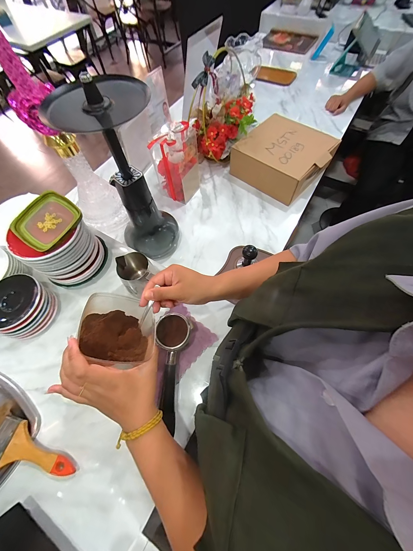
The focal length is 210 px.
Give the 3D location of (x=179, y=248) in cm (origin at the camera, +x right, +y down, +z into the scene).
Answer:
(-8.4, -8.2, 65.9)

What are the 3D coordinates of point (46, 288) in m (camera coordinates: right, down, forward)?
(-0.396, 0.033, 0.528)

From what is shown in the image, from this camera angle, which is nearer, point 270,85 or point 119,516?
point 119,516

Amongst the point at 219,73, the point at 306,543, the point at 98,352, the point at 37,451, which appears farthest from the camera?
the point at 219,73

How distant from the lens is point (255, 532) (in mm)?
152

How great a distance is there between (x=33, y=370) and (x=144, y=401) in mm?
325

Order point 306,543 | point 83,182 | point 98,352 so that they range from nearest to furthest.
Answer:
point 306,543, point 98,352, point 83,182

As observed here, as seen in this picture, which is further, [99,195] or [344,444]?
[99,195]

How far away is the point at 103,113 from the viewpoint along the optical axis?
36.2 centimetres

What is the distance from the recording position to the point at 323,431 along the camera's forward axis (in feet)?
0.538

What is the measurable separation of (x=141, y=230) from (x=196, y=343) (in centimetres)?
34.4

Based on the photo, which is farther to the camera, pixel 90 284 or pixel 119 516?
pixel 90 284

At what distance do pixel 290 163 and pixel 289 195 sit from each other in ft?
0.316

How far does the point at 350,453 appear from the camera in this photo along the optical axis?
0.145 m

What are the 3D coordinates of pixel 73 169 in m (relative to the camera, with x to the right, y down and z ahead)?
(-0.382, -0.303, 0.611)

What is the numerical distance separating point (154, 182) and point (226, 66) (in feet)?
2.461

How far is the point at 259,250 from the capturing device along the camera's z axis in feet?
2.094

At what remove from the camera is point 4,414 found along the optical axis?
1.318 ft

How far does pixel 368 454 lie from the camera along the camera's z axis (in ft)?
0.408

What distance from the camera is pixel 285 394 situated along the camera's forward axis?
0.200 meters

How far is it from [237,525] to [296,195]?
75.8 cm

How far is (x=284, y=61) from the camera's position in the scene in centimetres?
142.7

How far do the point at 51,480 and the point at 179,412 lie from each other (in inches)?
9.12
